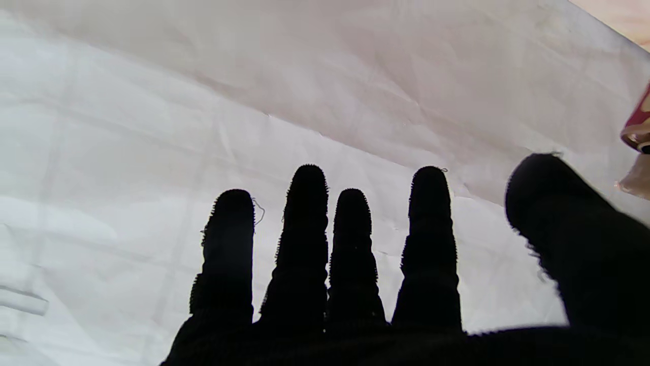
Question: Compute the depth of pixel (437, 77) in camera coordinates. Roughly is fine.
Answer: around 0.29 meters

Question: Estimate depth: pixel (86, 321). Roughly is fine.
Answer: around 0.25 meters

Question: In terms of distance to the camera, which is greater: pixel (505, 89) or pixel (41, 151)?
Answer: pixel (505, 89)

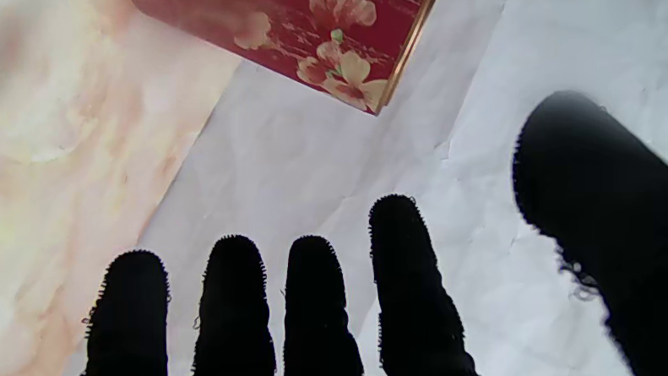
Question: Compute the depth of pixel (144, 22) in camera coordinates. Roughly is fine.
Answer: around 0.32 meters

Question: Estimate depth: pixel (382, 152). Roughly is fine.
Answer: around 0.49 meters

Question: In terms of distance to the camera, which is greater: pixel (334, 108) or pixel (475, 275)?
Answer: pixel (334, 108)

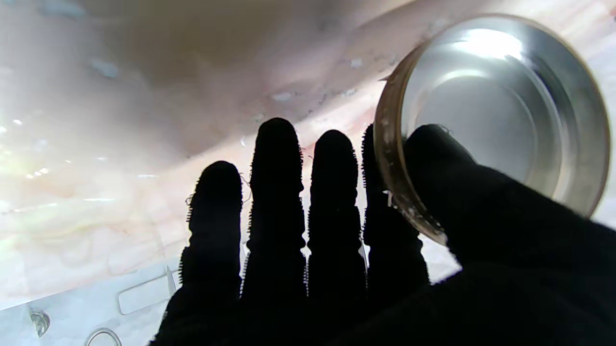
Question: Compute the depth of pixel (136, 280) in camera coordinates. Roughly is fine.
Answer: around 0.62 meters

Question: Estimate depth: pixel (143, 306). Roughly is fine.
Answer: around 0.61 meters

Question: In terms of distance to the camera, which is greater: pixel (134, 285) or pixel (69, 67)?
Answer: pixel (134, 285)

